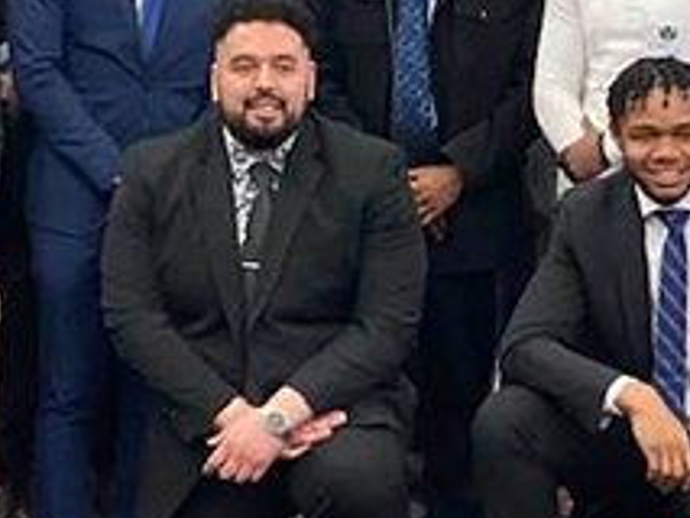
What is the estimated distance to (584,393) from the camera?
5.04 m

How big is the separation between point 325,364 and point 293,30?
0.65 meters

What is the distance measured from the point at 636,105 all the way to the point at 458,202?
0.71m

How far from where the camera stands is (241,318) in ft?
17.3

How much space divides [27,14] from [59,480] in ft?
3.12

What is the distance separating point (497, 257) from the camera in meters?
5.76

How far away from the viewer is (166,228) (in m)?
5.29

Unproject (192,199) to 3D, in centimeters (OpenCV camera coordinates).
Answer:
(-30, -12, 529)

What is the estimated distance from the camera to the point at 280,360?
5266 mm

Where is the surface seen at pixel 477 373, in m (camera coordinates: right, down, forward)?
(0.28, 0.24, 5.80)

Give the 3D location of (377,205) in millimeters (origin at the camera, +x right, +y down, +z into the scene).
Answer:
(63, -104, 5316)

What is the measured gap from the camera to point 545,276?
205 inches

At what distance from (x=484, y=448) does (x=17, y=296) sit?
135cm

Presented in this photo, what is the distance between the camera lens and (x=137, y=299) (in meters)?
5.28

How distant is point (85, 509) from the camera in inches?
217

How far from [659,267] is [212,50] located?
3.43 ft

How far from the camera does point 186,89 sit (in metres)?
5.58

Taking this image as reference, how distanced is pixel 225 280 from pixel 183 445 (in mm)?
329
